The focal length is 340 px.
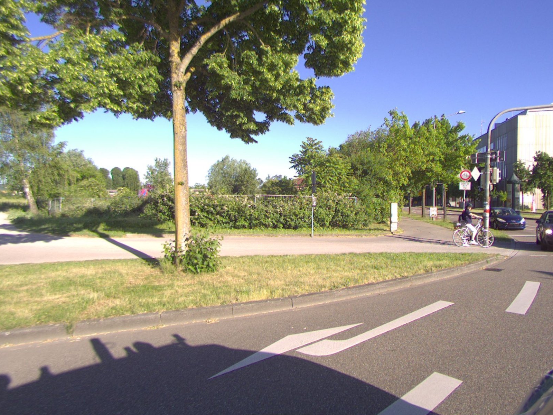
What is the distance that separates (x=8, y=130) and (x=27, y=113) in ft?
92.6

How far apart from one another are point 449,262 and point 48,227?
15.5 metres

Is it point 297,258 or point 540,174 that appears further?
point 540,174

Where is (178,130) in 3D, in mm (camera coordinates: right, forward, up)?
(-2021, 7073, 1523)

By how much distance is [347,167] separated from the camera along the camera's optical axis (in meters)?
24.9

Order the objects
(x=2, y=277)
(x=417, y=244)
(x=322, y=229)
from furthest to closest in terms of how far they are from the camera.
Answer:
(x=322, y=229), (x=417, y=244), (x=2, y=277)

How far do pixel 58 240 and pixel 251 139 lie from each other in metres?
7.78

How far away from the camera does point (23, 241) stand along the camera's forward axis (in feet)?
36.2

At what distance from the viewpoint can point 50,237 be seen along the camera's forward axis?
12678mm

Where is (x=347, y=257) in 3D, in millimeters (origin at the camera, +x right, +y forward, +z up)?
(1994, 9614, -1352)

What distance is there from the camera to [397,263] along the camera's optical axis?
28.4ft

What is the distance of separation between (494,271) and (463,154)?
21.9 m

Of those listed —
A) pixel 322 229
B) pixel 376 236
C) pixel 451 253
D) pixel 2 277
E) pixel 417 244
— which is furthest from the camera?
pixel 322 229

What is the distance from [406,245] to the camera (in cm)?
1268

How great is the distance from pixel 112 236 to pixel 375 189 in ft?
58.8

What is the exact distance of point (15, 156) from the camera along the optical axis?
1088 inches

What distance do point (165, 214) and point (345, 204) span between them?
418 inches

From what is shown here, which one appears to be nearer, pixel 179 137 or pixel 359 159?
pixel 179 137

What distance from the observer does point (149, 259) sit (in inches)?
344

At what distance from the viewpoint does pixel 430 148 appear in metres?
26.7

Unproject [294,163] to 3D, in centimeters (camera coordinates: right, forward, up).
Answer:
(126, 2423, 301)

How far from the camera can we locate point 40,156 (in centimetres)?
2934
